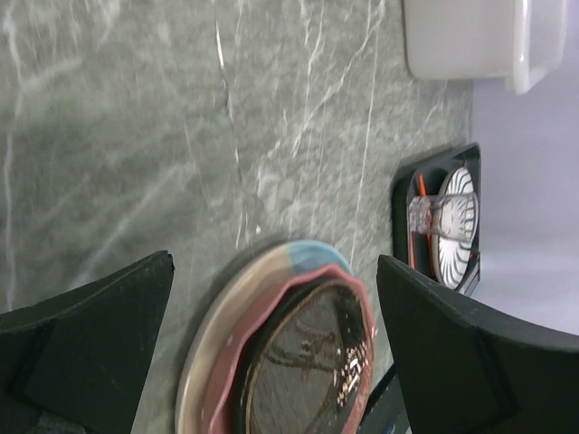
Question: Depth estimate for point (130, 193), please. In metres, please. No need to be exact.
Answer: 0.18 m

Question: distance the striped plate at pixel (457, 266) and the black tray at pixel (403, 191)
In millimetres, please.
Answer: 284 mm

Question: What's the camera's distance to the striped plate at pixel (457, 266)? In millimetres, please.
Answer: 617 mm

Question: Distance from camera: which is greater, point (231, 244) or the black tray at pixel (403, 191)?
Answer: the black tray at pixel (403, 191)

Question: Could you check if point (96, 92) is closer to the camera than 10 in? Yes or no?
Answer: yes

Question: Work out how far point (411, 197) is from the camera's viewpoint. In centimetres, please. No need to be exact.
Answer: 47 cm

